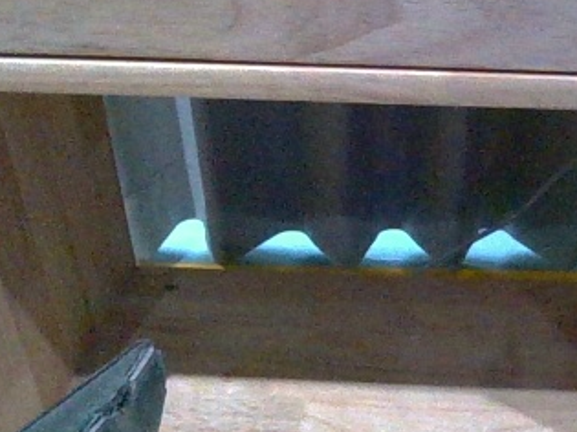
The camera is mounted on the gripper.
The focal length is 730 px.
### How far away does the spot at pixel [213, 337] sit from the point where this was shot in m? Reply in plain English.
Approximately 0.744 m.

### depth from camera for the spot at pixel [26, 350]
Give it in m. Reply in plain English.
It's about 0.596 m away.

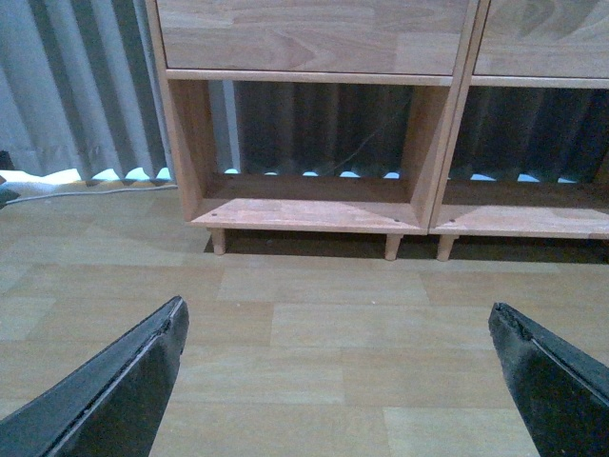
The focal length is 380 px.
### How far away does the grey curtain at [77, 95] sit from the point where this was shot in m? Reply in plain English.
Approximately 1.096 m.

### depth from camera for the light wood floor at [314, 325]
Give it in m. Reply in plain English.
It's about 0.812 m away.

